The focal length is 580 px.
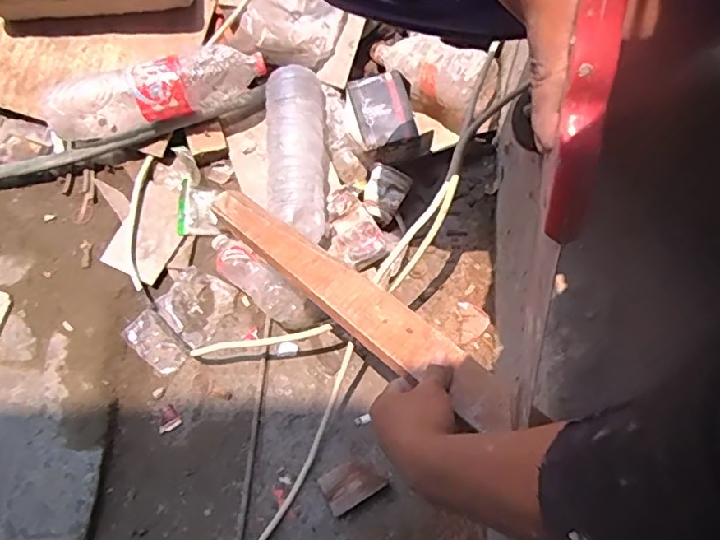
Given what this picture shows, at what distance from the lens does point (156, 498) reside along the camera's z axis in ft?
2.471

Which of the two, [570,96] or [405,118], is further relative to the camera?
[405,118]

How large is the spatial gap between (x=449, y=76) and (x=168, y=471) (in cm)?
68.0

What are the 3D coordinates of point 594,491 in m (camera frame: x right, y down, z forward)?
(0.107, 0.101, 0.264)

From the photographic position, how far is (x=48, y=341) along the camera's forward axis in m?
0.807

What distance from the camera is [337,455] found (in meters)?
0.779

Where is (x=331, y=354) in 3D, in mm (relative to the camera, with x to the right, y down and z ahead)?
(-41, 122, 842)

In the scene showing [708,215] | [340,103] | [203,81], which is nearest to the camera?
[708,215]

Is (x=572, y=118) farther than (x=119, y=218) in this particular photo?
No

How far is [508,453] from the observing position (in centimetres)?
34.8

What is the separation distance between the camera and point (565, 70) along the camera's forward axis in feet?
1.023

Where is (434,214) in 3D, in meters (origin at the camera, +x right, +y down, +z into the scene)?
(0.090, -0.067, 0.702)

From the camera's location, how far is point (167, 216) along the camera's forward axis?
0.900m

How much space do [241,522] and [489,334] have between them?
16.51 inches

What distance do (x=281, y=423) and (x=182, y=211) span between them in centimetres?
35.7

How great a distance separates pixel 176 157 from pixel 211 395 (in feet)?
1.250

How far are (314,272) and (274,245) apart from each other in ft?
0.192

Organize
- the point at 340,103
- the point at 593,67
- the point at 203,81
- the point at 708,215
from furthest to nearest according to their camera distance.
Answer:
the point at 340,103 > the point at 203,81 > the point at 708,215 > the point at 593,67

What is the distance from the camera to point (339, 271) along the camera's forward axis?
0.626 meters

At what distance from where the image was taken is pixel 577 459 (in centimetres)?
28.0

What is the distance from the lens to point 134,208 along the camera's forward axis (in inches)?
34.91

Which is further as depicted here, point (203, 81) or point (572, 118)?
point (203, 81)

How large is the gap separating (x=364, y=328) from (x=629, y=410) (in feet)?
1.087
